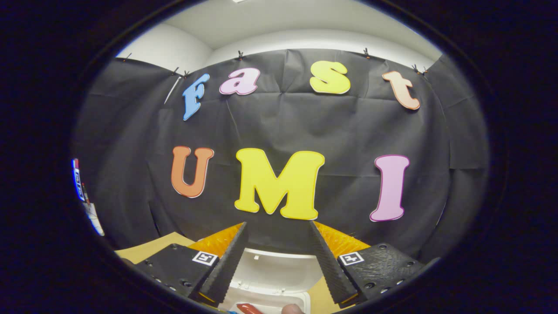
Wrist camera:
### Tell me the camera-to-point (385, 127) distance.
17.6 in

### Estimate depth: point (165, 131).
26.9 in

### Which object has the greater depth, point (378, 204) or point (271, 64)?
Point (271, 64)

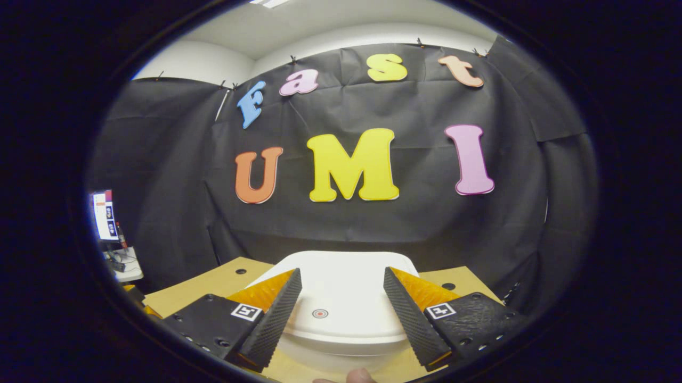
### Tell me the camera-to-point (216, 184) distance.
32.2 in

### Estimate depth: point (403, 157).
23.1 in

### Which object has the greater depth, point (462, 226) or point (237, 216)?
Point (237, 216)

